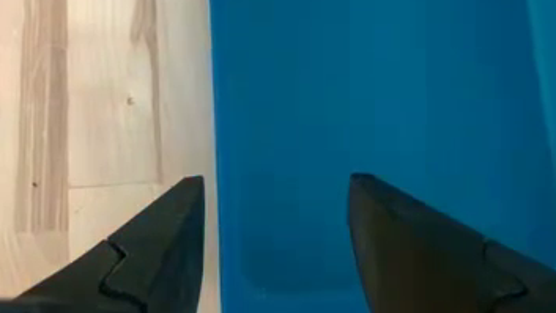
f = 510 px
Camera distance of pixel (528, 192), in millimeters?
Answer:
272 mm.
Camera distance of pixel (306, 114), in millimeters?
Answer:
262 mm.
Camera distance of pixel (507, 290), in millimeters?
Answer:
64 mm.
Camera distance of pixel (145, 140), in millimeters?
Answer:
251 mm.
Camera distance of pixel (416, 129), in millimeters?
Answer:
268 mm.
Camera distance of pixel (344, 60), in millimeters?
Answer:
267 mm.
